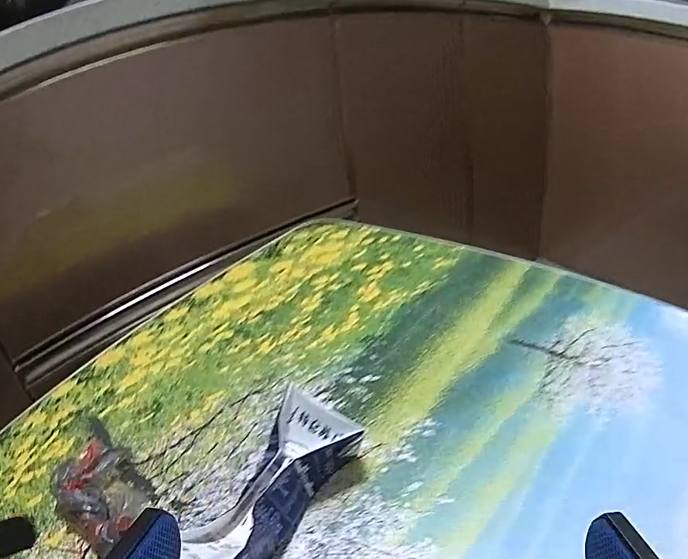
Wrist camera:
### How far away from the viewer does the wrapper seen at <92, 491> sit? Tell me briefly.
Its depth is about 260 millimeters.

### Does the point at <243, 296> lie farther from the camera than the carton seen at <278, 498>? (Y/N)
Y

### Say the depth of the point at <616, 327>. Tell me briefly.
Its depth is about 359 millimeters.

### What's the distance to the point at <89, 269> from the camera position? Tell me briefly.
That's 549 millimeters.

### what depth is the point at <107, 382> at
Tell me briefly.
It's roughly 394 millimeters from the lens.

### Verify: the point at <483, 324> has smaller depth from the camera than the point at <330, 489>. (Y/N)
N

